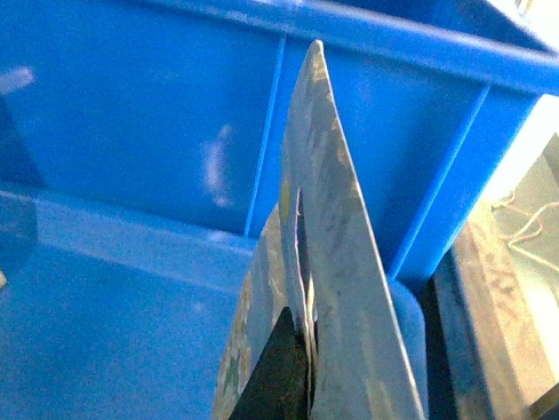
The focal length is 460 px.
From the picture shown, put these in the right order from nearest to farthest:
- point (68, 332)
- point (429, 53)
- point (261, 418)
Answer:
point (261, 418) < point (429, 53) < point (68, 332)

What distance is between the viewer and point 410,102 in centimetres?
22.7

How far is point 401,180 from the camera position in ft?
0.830

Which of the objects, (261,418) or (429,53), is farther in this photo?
(429,53)

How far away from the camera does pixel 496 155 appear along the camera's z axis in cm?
24.5

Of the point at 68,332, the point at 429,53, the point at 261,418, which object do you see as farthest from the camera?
the point at 68,332

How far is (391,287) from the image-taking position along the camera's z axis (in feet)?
0.906

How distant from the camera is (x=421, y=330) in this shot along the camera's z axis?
0.248 meters

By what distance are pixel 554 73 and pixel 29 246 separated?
12.48 inches

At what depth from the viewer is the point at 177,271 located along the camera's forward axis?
0.295m

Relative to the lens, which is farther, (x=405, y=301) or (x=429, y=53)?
(x=405, y=301)

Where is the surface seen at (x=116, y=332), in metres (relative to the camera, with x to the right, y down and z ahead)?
(-0.095, 0.071, 0.260)

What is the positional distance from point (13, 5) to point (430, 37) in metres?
0.204

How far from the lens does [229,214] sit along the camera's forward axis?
0.287 metres

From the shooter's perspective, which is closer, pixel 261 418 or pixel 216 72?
pixel 261 418

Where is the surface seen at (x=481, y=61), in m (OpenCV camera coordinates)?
(0.091, -0.067, 0.210)

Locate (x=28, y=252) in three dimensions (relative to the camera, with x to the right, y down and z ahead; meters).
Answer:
(-0.166, 0.028, 0.294)

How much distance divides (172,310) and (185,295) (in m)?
0.014

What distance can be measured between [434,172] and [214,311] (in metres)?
0.153

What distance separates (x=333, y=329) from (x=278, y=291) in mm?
27

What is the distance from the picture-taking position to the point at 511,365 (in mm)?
251

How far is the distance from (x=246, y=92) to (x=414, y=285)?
0.171m

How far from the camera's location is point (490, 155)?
0.802 ft
